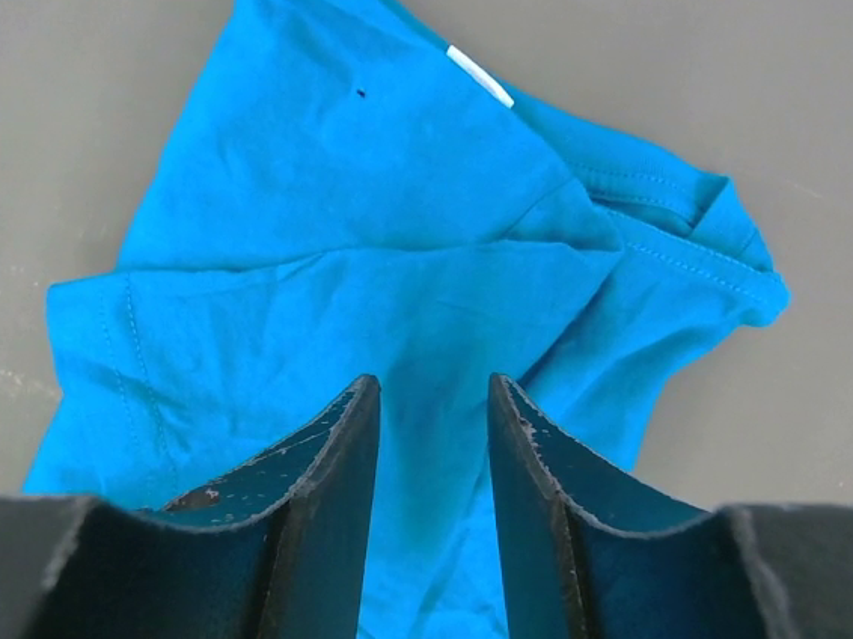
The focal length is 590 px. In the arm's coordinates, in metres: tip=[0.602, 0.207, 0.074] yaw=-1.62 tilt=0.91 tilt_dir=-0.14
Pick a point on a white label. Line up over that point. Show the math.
White label: at (458, 58)
Going straight down, the gripper lands at: (421, 378)
Offset right in the picture: about 0.011 m
Offset up in the picture: about 0.102 m
Picture right, in the arm's axes = (cos(yaw), sin(yaw)) = (cos(-1.62), sin(-1.62)) = (-0.049, -0.999)
Picture up, in the arm's axes = (-sin(yaw), cos(yaw)) = (0.999, -0.049)
Move = offset right * picture right + offset up * picture up = 0.011 * (-0.049, -0.999) + 0.102 * (0.999, -0.049) = (0.101, -0.016) m
New position = tip + move = (0.602, 0.207) + (0.101, -0.016) = (0.703, 0.191) m
Length of the move = sqrt(0.101^2 + (-0.016)^2) = 0.102 m
Lined up before the move (within 0.02 m)? 0.102 >= 0.02, so no
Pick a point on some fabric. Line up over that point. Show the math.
Fabric: at (351, 213)
Going straight down, the gripper lands at: (421, 378)
Offset right in the picture: about -0.021 m
Offset up in the picture: about 0.050 m
Picture right, in the arm's axes = (cos(yaw), sin(yaw)) = (cos(-1.62), sin(-1.62)) = (-0.049, -0.999)
Picture up, in the arm's axes = (-sin(yaw), cos(yaw)) = (0.999, -0.049)
Move = offset right * picture right + offset up * picture up = -0.021 * (-0.049, -0.999) + 0.050 * (0.999, -0.049) = (0.051, 0.019) m
New position = tip + move = (0.602, 0.207) + (0.051, 0.019) = (0.653, 0.226) m
Length of the move = sqrt(0.051^2 + 0.019^2) = 0.054 m
Lined up before the move (within 0.02 m)? 0.054 >= 0.02, so no
